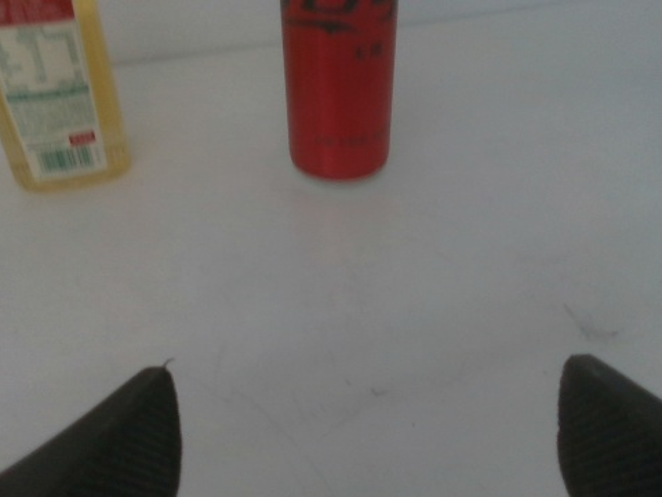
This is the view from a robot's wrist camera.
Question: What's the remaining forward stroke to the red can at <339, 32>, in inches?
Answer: 7.8 in

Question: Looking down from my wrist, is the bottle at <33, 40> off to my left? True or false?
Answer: True

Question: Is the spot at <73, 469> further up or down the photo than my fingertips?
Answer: Down

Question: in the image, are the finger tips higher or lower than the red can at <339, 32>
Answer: Lower

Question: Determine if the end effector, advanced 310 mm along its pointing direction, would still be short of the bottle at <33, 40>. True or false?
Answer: False

